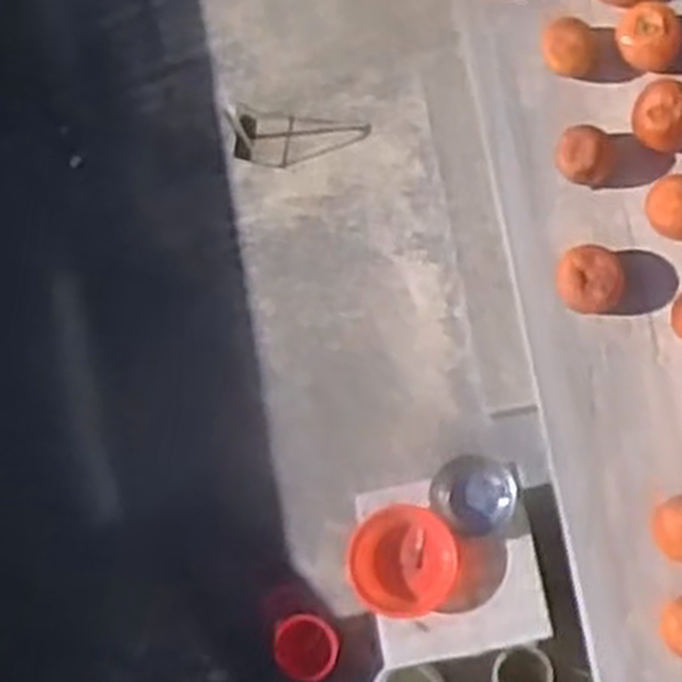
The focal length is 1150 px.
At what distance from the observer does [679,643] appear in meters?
0.838

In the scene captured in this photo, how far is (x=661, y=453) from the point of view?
0.900m

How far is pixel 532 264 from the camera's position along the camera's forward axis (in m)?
0.950

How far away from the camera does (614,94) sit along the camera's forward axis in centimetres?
97.4

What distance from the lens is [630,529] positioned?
2.979 ft

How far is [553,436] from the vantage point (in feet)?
3.160

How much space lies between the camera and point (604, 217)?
93.5cm

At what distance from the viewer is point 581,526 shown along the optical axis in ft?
3.048

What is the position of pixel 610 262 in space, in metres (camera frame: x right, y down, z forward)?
(0.214, -0.062, 0.899)

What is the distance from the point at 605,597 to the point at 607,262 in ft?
0.874

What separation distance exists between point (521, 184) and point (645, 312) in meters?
0.147

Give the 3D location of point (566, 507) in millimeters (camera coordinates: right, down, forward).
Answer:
(187, 137, 939)

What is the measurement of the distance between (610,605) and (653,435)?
14.0 centimetres

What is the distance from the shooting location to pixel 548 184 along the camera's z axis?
37.61 inches

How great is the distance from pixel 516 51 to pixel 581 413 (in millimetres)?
312

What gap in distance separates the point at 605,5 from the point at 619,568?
47.7 cm

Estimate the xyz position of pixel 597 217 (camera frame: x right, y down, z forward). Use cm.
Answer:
(21.2, -10.1, 93.7)
